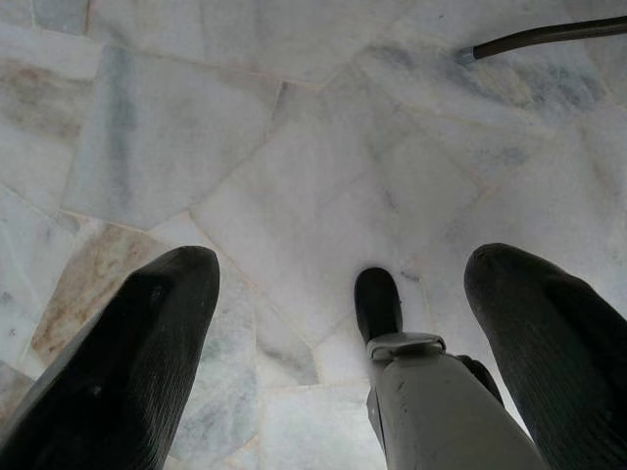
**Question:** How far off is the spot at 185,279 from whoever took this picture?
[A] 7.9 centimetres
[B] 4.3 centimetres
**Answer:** [A] 7.9 centimetres

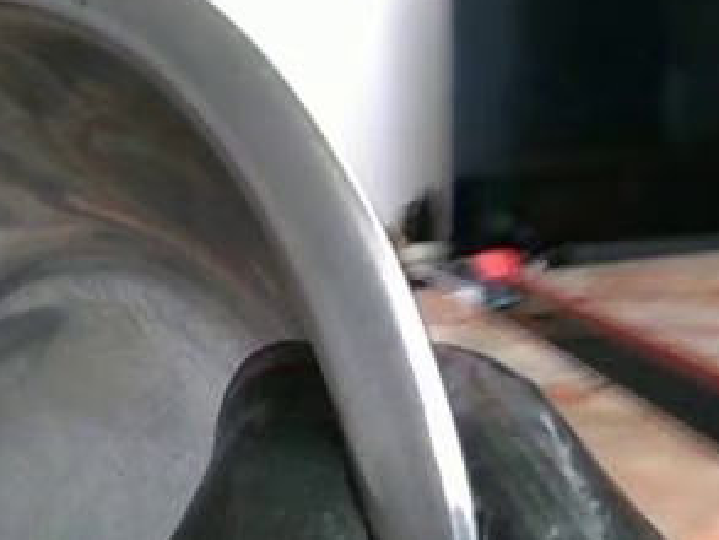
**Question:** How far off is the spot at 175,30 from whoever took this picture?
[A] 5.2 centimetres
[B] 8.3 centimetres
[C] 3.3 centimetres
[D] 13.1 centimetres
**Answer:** [B] 8.3 centimetres

